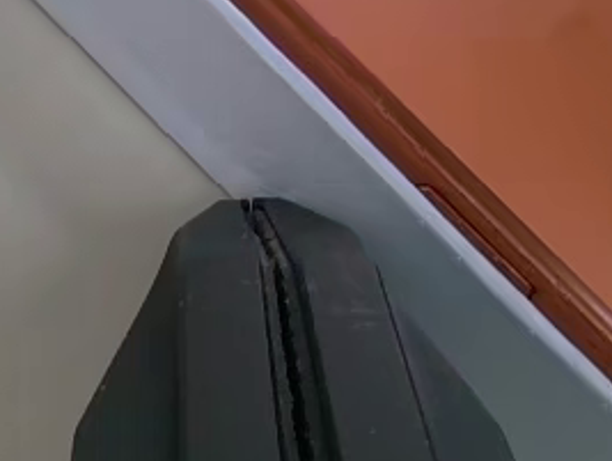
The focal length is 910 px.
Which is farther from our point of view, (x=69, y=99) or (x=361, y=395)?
(x=69, y=99)

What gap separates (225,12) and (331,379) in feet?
0.131

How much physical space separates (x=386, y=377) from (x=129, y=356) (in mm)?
19

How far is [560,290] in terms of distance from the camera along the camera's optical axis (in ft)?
0.323

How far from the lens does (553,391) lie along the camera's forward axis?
9.6cm

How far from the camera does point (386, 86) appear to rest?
0.097m

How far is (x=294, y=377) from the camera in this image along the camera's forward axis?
67 millimetres

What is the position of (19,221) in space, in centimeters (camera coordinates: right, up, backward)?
(-3.0, 0.1, -9.2)

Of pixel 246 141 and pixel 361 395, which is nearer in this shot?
pixel 361 395

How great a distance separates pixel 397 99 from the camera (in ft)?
0.318

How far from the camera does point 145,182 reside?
0.100 m

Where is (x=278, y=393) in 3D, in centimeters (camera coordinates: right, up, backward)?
(-0.2, -1.1, -6.5)

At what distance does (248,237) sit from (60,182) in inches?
1.04

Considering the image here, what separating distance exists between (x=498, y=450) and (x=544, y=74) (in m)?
0.061

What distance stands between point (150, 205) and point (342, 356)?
39mm

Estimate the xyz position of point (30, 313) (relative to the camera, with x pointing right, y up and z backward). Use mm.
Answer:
(-28, -9, -91)

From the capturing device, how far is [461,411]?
6.8cm

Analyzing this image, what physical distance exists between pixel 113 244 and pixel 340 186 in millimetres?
25

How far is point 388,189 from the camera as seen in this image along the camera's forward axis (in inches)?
3.56

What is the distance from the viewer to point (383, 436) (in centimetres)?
6.3
